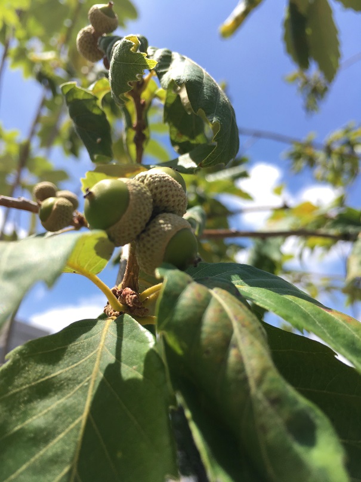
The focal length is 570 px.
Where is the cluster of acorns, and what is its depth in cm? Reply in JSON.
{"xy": [145, 216], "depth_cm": 16.4}
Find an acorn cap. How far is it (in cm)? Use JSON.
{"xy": [132, 214], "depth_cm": 16.1}
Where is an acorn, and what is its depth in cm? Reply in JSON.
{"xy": [119, 208], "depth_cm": 15.9}
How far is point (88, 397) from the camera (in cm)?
15.3
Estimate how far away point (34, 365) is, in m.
0.16
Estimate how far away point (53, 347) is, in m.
0.16
